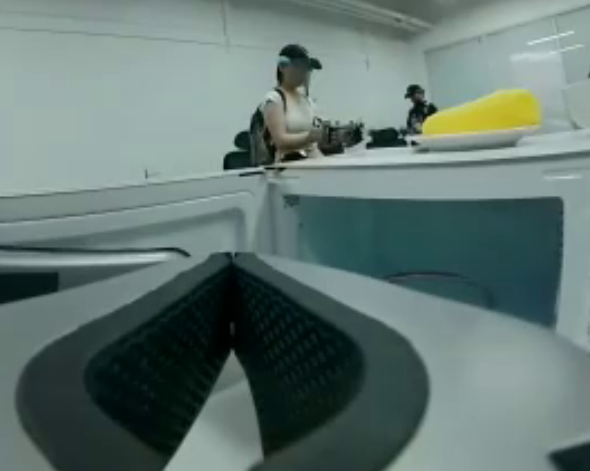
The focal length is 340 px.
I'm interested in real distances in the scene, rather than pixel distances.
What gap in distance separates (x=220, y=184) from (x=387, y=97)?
5406 millimetres

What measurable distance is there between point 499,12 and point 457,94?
152.3 cm

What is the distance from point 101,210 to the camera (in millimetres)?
262

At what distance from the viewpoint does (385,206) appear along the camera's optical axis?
612mm

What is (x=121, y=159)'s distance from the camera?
281.7 centimetres

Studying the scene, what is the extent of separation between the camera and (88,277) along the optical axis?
9.4 cm

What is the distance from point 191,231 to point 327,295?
0.273m

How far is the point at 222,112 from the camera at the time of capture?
333.9cm

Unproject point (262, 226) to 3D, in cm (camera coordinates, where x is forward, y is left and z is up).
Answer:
(39.8, 3.7, 0.9)

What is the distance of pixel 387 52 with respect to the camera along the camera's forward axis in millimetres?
4995

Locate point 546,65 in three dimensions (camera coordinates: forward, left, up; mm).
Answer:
(3945, -3709, 2025)

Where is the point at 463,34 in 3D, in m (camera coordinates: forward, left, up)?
(4.723, -2.972, 3.046)

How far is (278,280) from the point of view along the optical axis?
0.100 meters

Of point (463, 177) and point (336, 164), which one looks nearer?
point (463, 177)

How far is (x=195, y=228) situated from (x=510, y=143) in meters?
0.315

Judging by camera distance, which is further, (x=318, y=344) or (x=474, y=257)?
(x=474, y=257)

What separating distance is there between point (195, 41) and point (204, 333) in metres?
3.626

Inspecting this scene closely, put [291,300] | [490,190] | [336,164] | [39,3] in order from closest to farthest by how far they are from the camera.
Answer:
[291,300]
[490,190]
[336,164]
[39,3]

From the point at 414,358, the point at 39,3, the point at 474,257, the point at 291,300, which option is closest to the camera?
the point at 414,358

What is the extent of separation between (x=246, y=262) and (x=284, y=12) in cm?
441.7

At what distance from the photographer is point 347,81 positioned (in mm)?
4477

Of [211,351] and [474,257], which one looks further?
[474,257]

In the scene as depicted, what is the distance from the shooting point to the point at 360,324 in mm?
82
